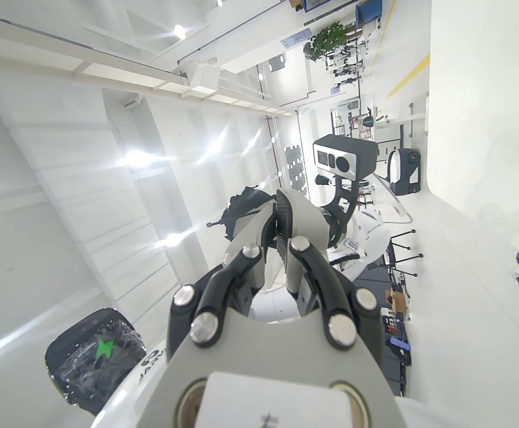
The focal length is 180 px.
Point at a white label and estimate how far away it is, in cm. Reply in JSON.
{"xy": [235, 400], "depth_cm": 5.0}
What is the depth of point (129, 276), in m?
3.07
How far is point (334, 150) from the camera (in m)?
0.22
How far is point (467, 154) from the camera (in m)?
0.34
